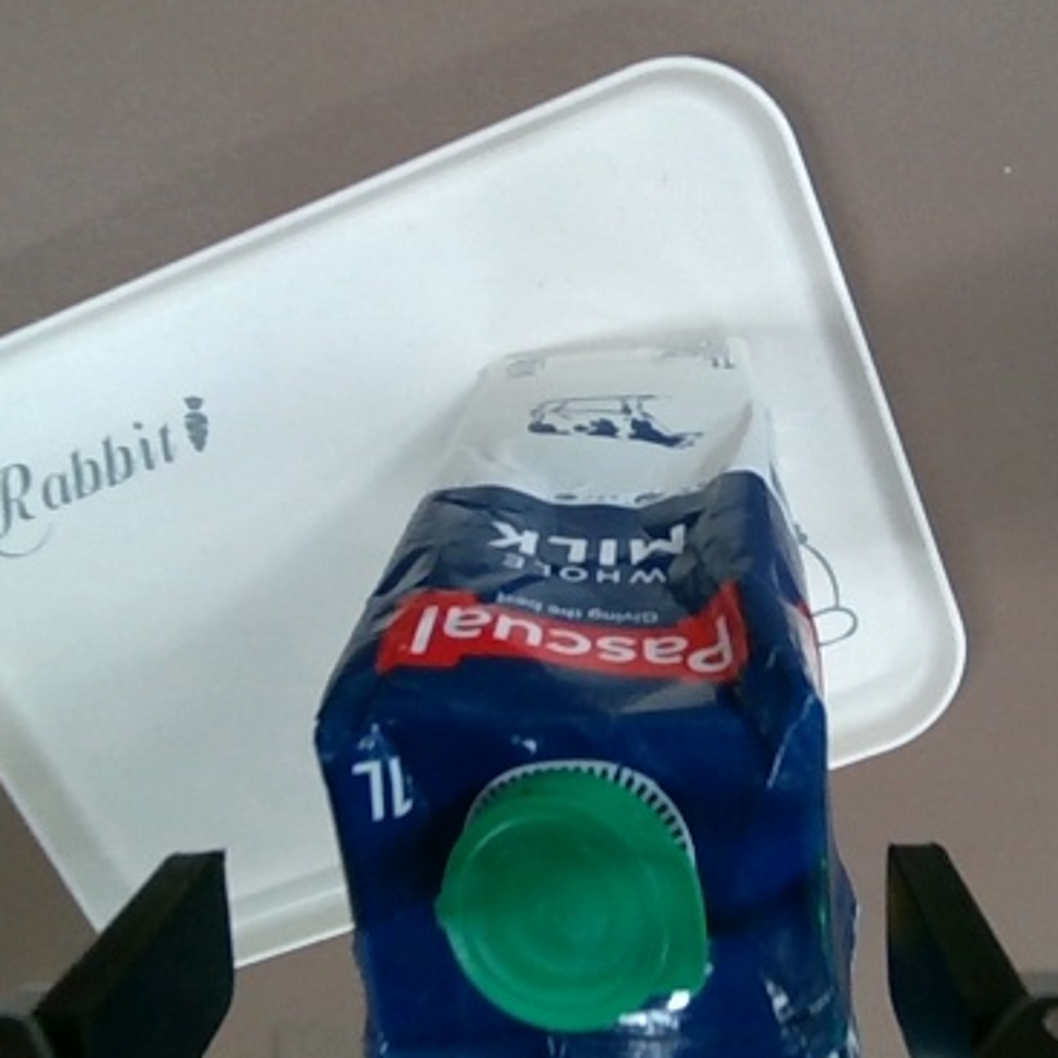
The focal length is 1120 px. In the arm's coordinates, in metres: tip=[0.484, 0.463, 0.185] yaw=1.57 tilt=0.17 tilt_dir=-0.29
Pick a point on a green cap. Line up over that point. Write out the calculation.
Green cap: pixel (569, 903)
Where the gripper would land: (559, 866)
Offset right in the image ≈ 0.004 m
Offset up in the image ≈ 0.012 m (measured parallel to the ground, though from here the point appears below the landing spot)
Image right, in the arm's axes = (cos(yaw), sin(yaw)) = (cos(1.57), sin(1.57)) = (0.001, 1.000)
Image up, in the arm's axes = (-sin(yaw), cos(yaw)) = (-1.000, 0.001)
Move = offset right * image right + offset up * image up = 0.004 * (0.001, 1.000) + 0.012 * (-1.000, 0.001) = (-0.012, 0.004) m
New position = tip + move = (0.484, 0.463) + (-0.012, 0.004) = (0.472, 0.467) m
Length of the move = sqrt((-0.012)^2 + 0.004^2) = 0.013 m
Lined up before the move (within 0.02 m)? 0.013 < 0.02, so yes
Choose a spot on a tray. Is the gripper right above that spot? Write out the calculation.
Tray: pixel (136, 601)
Where the gripper would land: (559, 866)
Offset right in the image ≈ -0.151 m
Offset up in the image ≈ -0.034 m (measured parallel to the ground, though from here the point appears above the landing spot)
Image right, in the arm's axes = (cos(yaw), sin(yaw)) = (cos(1.57), sin(1.57)) = (0.001, 1.000)
Image up, in the arm's axes = (-sin(yaw), cos(yaw)) = (-1.000, 0.001)
Move = offset right * image right + offset up * image up = -0.151 * (0.001, 1.000) + (-0.034) * (-1.000, 0.001) = (0.034, -0.151) m
New position = tip + move = (0.484, 0.463) + (0.034, -0.151) = (0.518, 0.312) m
Length of the move = sqrt(0.034^2 + (-0.151)^2) = 0.155 m
Lined up (within 0.02 m)? 0.155 >= 0.02, so no
